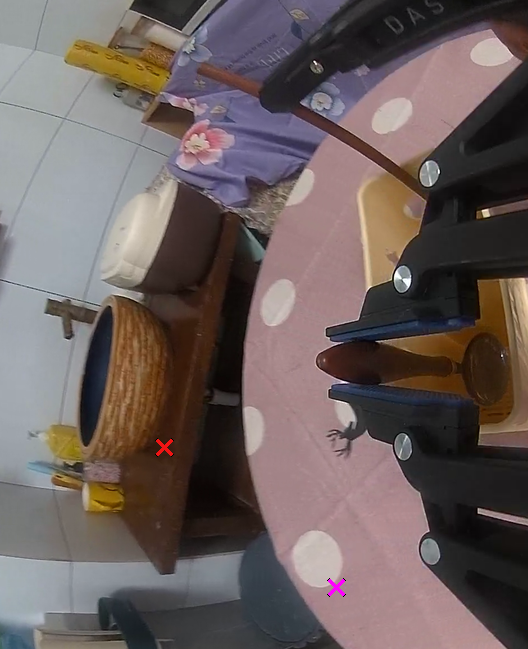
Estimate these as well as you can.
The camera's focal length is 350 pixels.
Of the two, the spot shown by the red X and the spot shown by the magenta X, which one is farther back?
Of the spot shown by the red X and the spot shown by the magenta X, the one with the larger depth is the spot shown by the red X.
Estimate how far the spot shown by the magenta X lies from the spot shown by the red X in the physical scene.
distance from the spot shown by the red X to the spot shown by the magenta X is roughly 46.8 cm
